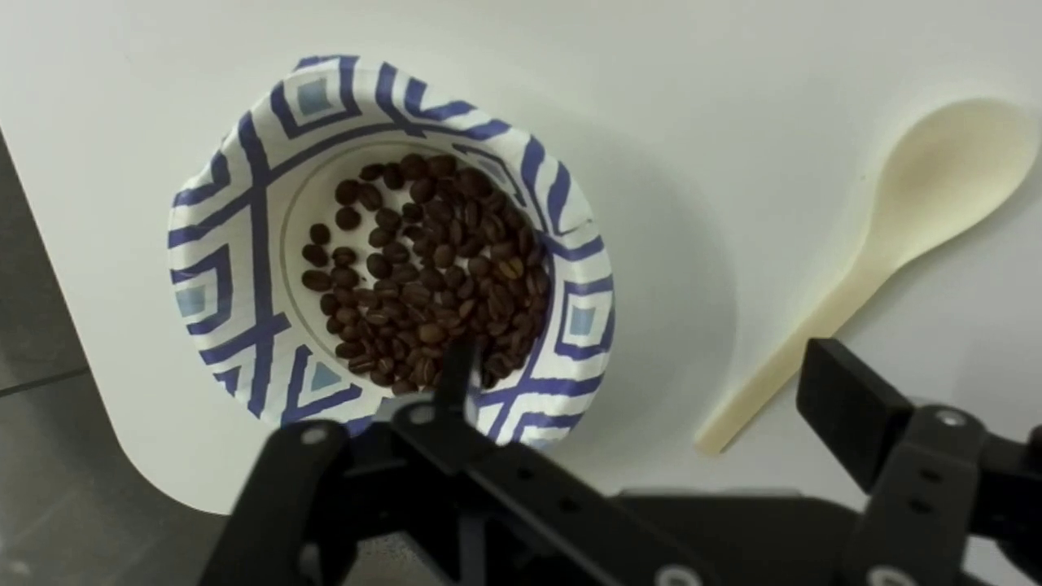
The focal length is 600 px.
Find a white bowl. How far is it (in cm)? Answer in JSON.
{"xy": [236, 264], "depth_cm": 20.7}
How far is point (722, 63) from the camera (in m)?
0.181
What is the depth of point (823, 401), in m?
0.148
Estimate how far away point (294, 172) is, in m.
0.201
